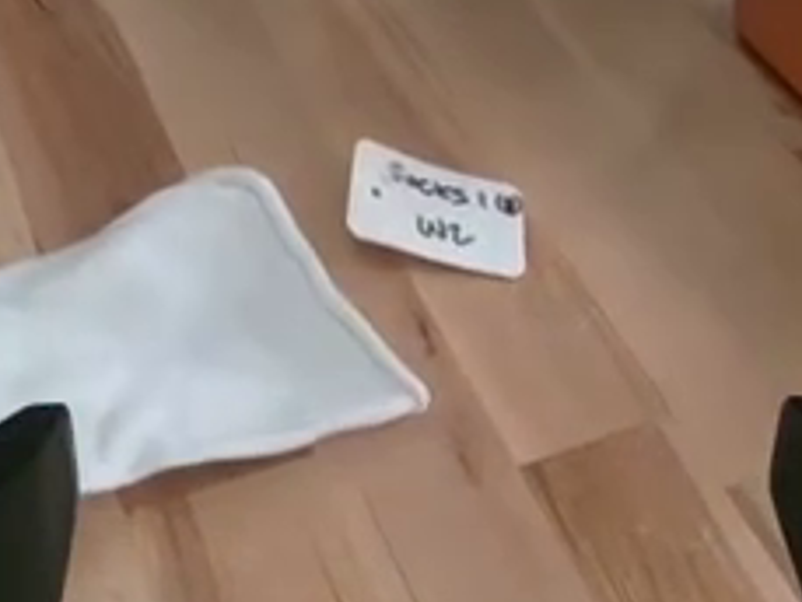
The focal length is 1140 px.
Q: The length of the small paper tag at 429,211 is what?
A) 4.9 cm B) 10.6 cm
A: A
